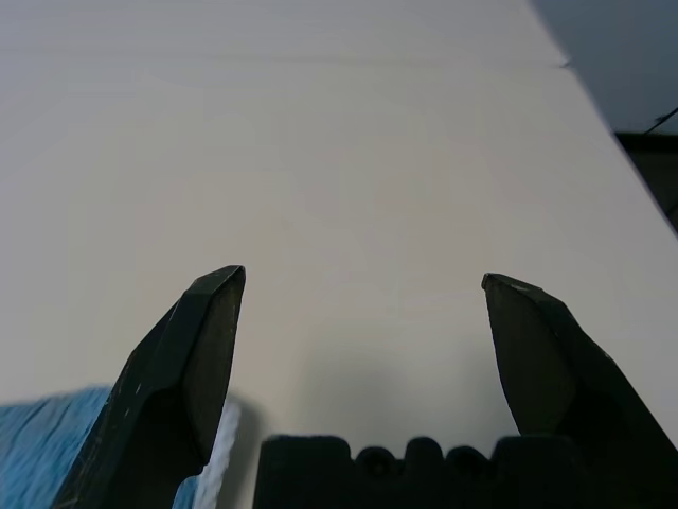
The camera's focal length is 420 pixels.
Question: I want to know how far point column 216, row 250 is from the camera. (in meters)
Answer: 0.266

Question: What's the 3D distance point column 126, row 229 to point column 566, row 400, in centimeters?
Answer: 26.9

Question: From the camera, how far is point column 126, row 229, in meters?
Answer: 0.275

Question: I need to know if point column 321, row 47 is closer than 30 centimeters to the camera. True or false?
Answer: false

